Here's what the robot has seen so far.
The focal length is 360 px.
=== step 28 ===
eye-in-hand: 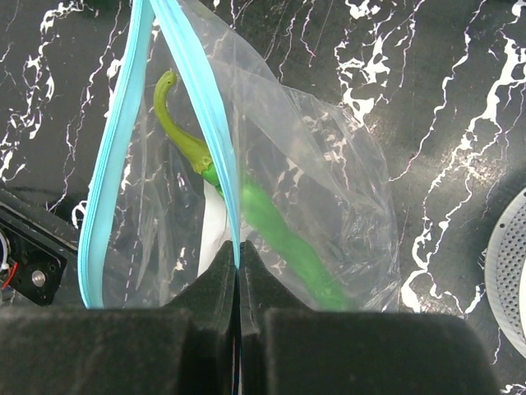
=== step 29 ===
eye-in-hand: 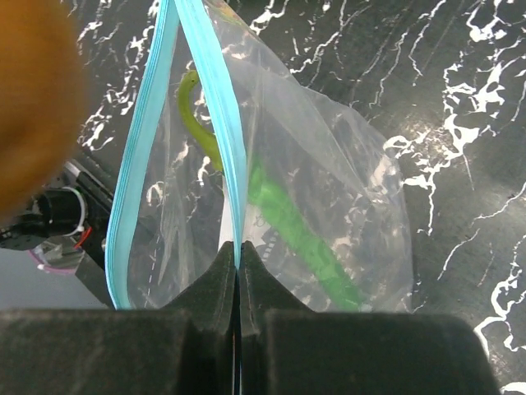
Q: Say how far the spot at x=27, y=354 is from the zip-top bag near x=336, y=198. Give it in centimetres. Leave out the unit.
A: 34.0
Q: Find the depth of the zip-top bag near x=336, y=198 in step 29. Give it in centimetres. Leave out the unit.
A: 35.7
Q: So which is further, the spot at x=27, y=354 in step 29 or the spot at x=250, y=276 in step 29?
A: spot at x=250, y=276 in step 29
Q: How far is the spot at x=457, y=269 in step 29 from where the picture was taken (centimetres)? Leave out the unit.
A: 31.1
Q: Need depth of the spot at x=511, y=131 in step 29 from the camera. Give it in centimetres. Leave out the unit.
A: 29.5
